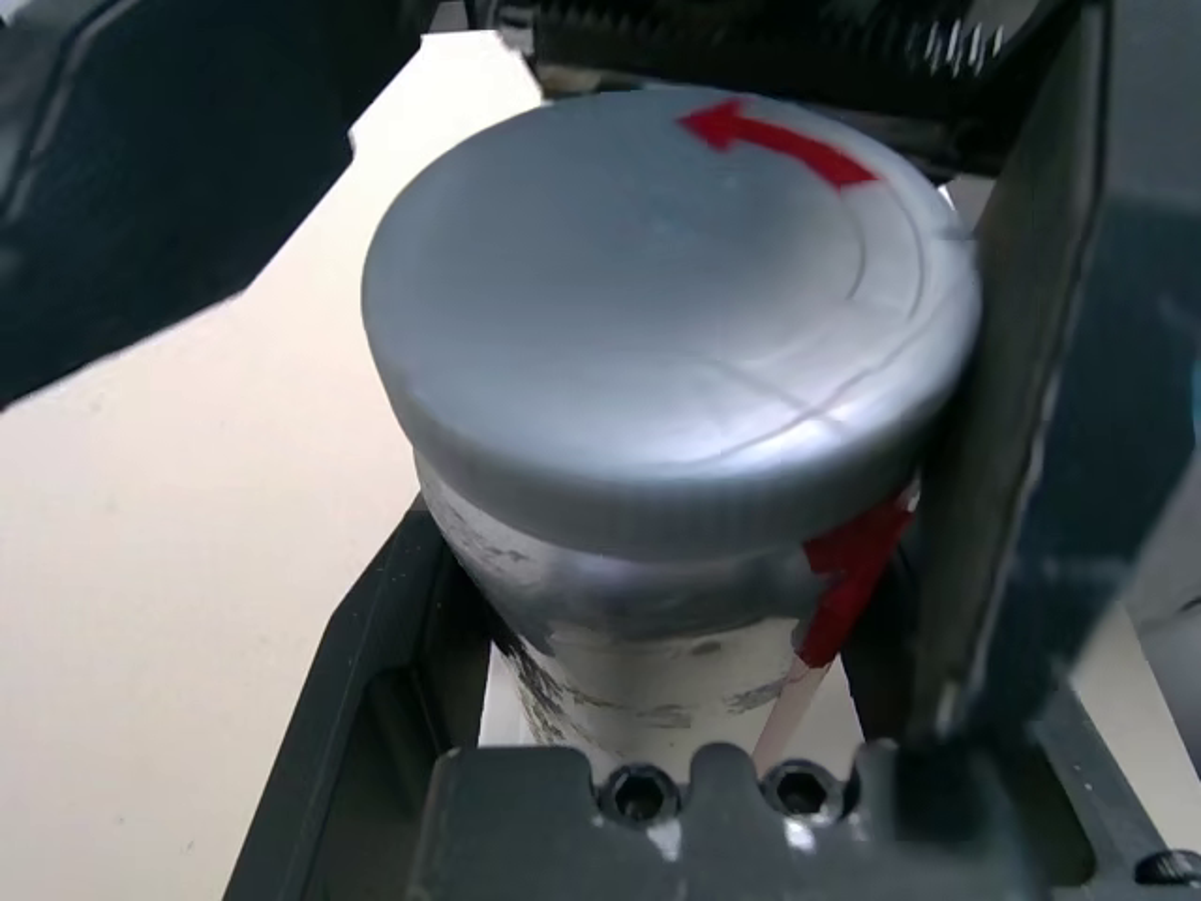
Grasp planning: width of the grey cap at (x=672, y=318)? 0.054 meters.
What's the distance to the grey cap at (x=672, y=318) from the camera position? 0.062 meters.
